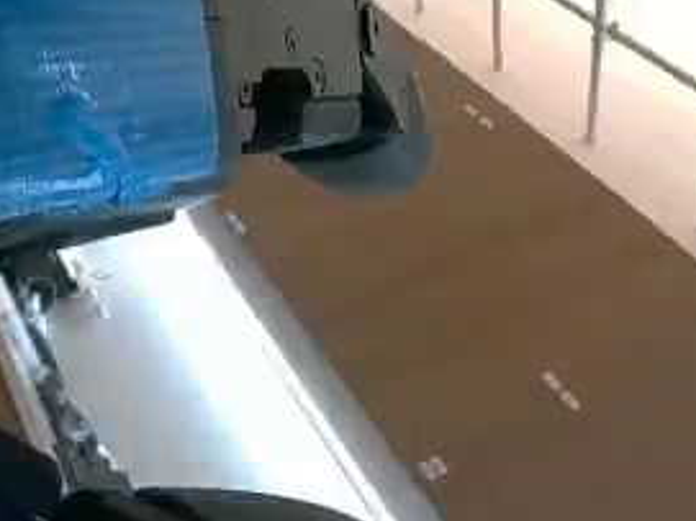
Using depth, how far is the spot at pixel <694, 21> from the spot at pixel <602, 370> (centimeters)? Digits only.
133.3
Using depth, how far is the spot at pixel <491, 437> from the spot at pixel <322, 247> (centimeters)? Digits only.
78.3
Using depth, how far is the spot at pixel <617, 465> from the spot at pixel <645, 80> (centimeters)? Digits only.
162.6
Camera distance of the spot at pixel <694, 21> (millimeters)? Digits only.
3106
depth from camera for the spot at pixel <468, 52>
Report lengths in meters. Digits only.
3.662
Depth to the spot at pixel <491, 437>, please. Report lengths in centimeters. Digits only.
216.5
